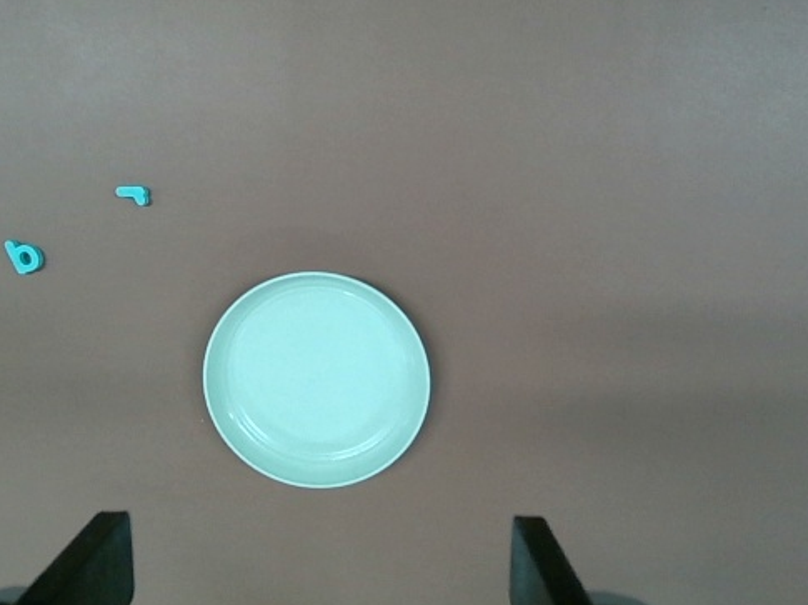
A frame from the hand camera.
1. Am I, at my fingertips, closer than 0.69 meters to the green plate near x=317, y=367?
yes
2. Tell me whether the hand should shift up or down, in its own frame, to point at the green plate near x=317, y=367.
down
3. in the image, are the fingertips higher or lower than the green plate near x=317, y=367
lower
